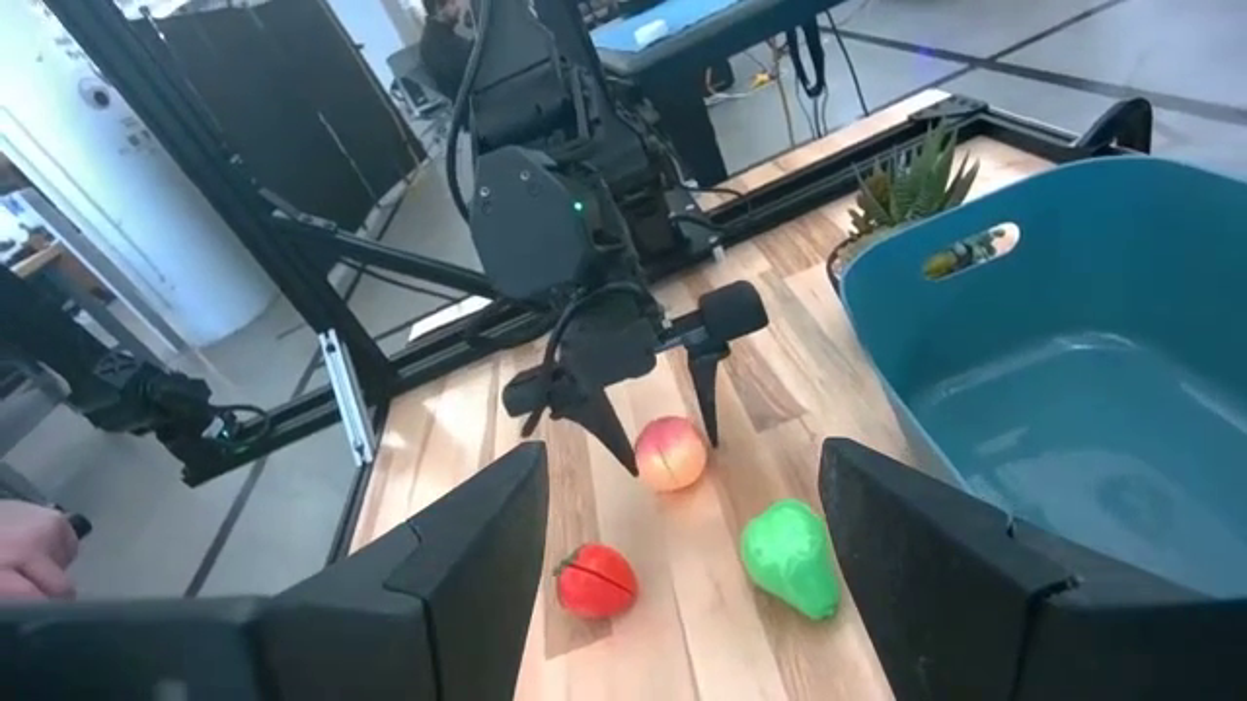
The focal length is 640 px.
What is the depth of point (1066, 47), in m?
2.646
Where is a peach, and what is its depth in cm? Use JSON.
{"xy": [673, 456], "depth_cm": 43.2}
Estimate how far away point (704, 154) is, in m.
1.044
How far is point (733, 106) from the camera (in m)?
3.440
